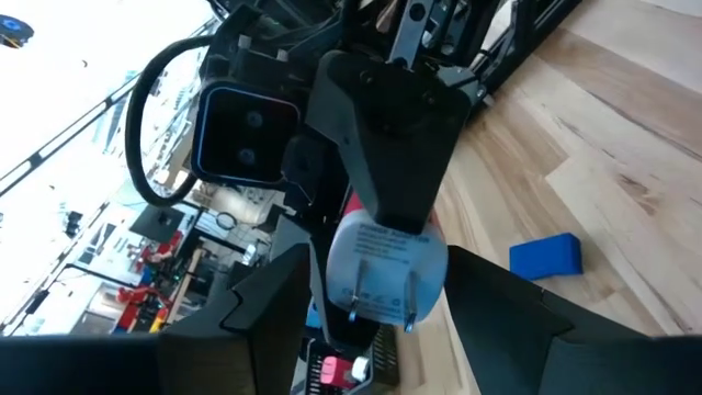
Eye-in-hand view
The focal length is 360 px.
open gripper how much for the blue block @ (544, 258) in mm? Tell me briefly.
A gripper closing on the blue block @ (544, 258) needs an opening of about 33 mm.
